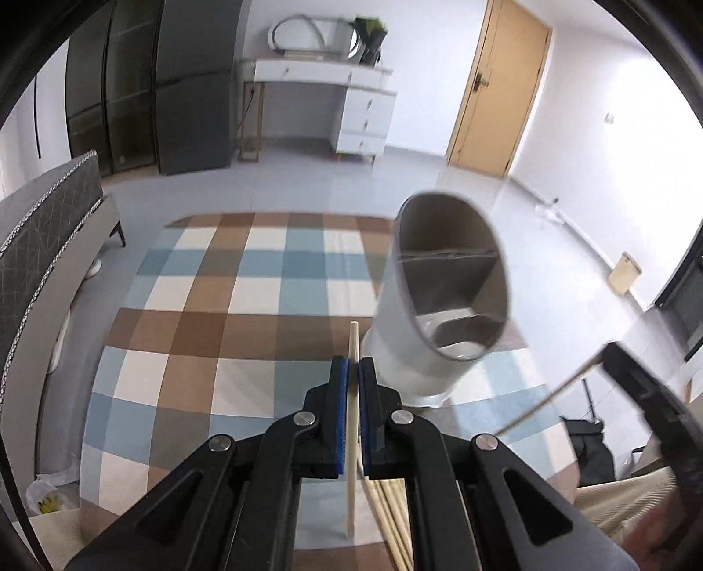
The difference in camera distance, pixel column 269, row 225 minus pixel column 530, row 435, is twenty centimetres.
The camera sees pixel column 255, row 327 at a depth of thirty centimetres.
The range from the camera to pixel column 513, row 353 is thirty-four centimetres.
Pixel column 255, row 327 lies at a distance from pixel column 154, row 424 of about seventeen centimetres.
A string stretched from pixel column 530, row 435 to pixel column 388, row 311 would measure twenty-six centimetres.
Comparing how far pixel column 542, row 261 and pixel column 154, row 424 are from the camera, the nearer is pixel column 154, row 424.
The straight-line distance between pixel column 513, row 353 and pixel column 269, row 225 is forty-five centimetres.
